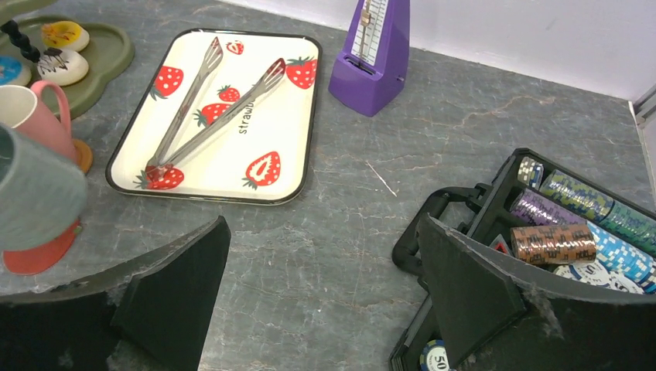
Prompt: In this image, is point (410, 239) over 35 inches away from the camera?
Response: nope

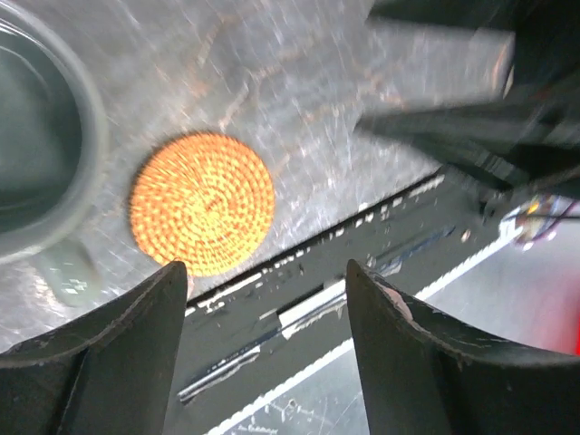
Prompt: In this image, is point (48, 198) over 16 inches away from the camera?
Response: nope

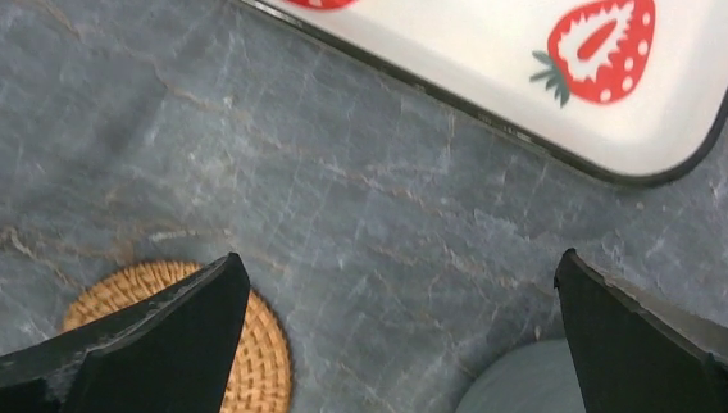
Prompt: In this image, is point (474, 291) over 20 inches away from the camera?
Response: nope

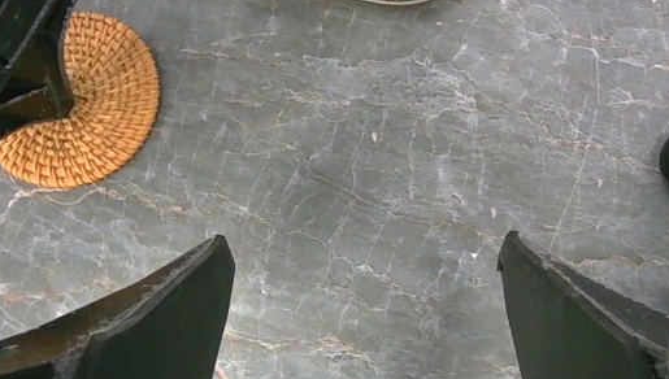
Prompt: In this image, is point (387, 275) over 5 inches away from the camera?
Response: yep

